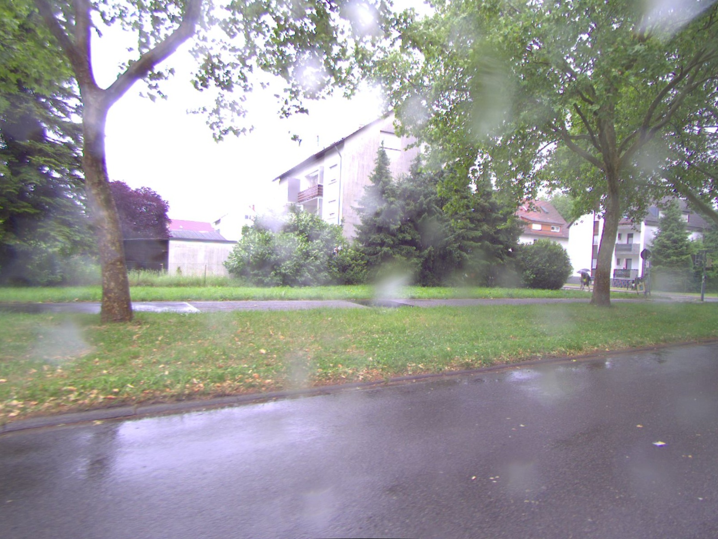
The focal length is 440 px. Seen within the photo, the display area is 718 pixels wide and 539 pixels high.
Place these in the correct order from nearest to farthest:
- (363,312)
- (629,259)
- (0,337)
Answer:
(0,337), (363,312), (629,259)

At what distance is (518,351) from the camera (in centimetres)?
762

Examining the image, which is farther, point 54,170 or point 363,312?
point 54,170

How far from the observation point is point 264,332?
785 cm

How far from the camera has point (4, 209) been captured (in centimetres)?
1753

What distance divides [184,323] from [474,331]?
216 inches

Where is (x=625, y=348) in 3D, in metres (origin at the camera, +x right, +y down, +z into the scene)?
(5.44, 1.54, 8.89)

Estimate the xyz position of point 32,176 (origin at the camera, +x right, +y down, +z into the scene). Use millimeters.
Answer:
(-12529, -3431, 17299)

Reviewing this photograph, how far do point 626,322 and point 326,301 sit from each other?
329 inches

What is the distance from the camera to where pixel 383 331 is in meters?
8.48

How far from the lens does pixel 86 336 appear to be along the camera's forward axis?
684 cm

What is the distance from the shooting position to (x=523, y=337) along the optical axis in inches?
334

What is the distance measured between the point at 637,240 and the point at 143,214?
54123mm

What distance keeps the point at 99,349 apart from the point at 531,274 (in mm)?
32999

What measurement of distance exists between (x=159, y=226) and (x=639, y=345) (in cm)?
5008

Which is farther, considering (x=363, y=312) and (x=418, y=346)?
(x=363, y=312)

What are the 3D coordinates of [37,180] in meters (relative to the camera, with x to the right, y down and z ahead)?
(-12.48, -3.31, 17.49)

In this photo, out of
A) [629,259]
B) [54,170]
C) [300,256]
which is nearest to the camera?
[54,170]

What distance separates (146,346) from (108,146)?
3643 millimetres

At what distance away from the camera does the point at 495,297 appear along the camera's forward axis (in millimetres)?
17788

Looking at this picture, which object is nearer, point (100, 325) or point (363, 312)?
point (100, 325)

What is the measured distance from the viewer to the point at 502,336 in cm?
860

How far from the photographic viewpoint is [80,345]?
633 centimetres
